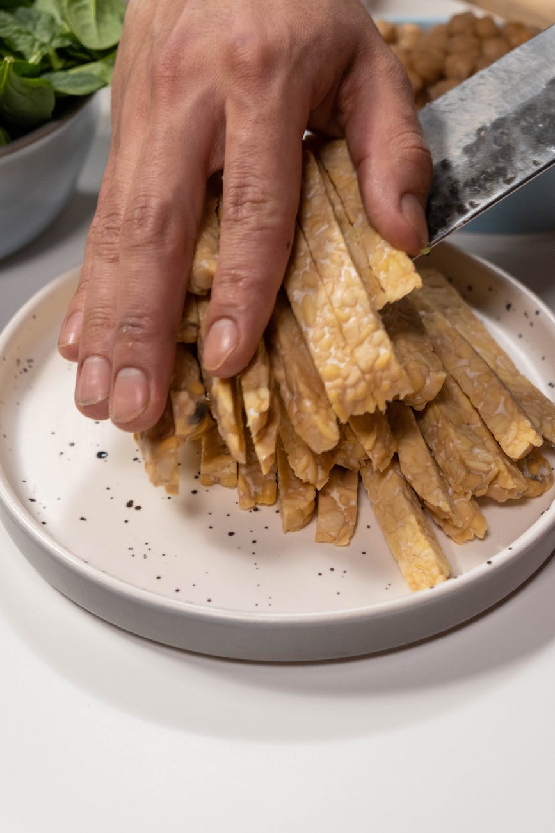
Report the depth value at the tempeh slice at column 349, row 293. 356 mm
